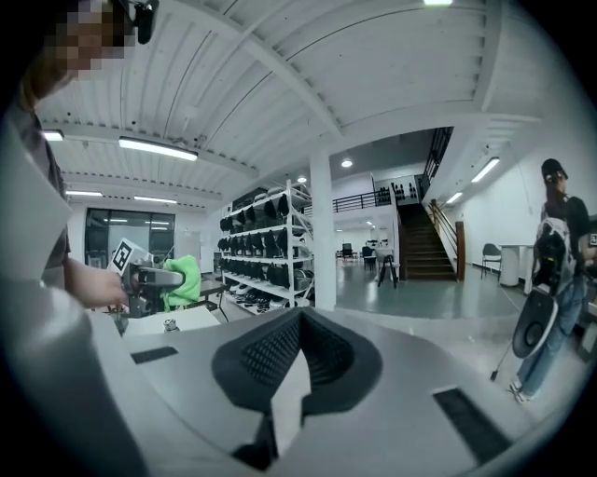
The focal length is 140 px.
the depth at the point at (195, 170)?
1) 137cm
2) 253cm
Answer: 2
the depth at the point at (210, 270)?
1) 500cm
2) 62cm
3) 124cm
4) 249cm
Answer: 1
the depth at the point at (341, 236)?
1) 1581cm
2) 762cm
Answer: 2
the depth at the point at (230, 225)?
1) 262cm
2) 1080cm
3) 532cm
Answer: 1
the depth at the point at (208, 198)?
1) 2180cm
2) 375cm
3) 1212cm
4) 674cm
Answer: 2
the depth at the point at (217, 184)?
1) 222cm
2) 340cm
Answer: 2
